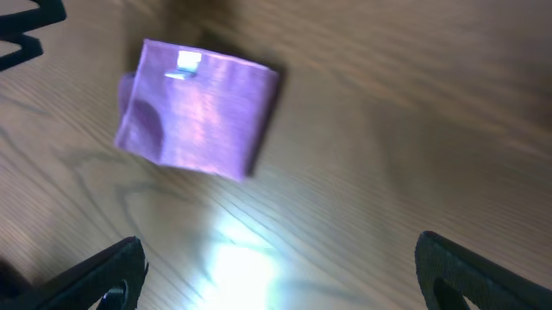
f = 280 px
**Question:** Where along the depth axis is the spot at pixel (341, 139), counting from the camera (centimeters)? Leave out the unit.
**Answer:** 28.1

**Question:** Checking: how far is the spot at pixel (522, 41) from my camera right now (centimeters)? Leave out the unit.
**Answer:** 25.5

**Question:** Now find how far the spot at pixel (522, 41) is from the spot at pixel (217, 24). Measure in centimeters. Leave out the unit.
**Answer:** 31.3

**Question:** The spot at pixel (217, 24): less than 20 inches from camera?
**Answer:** Yes.

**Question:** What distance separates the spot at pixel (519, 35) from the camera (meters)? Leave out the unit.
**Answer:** 0.257

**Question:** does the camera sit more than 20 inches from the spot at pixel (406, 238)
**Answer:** No.

